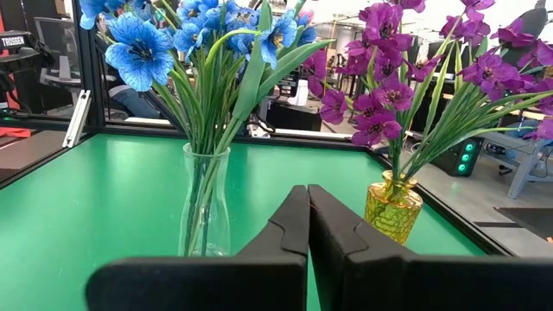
How big is the magenta flower seen at (x=334, y=107) along its longest side? Answer in centimeters. No need to be exact.
About 3 cm.
whats closer to the camera the magenta flower seen at (x=334, y=107) or the yellow vase
The magenta flower.
How wide must the gripper open to fit around the magenta flower seen at (x=334, y=107)? Answer in centimeters. No need to be exact.
About 2 cm.
